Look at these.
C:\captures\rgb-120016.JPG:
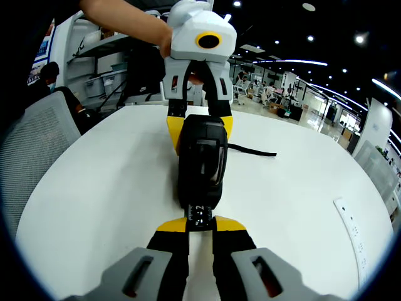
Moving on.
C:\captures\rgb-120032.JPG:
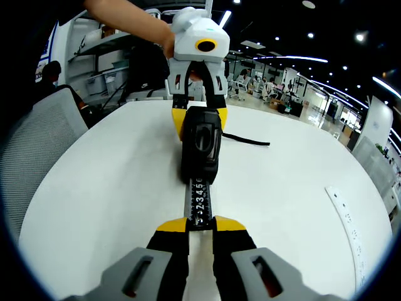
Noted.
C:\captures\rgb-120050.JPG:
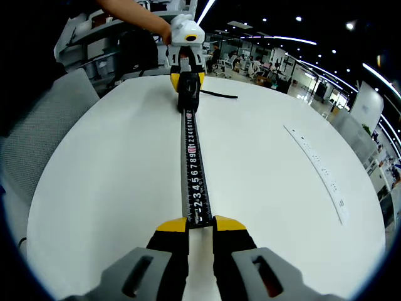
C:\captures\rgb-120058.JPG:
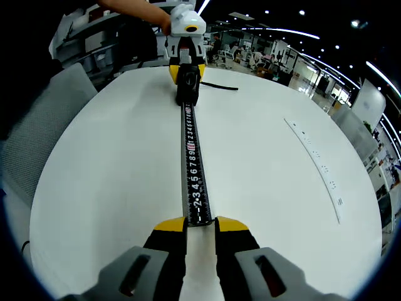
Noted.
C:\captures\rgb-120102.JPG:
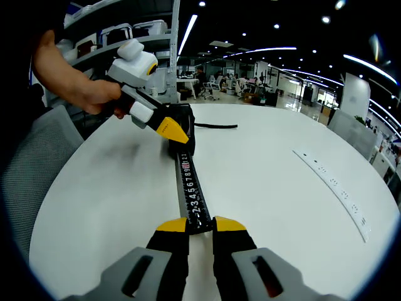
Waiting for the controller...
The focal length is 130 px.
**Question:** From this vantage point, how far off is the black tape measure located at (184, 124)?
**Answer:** About 20.6 cm.

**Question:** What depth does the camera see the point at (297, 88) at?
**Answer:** Approximately 449.9 cm.

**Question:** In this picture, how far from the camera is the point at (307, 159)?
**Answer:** I'd say 24.4 cm.

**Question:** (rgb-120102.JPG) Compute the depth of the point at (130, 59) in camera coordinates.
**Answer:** Its depth is about 13.6 cm.

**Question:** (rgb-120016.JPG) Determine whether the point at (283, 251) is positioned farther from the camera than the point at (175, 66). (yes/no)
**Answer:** No.

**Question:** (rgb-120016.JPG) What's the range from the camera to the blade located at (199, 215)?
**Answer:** It's about 12.0 cm away.

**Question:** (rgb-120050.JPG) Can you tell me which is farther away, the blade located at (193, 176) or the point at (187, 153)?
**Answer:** The point at (187, 153) is farther.

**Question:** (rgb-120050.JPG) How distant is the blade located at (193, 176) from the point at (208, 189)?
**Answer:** ~2.5 cm

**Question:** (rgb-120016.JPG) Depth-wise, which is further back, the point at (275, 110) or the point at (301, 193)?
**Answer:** I think the point at (275, 110).

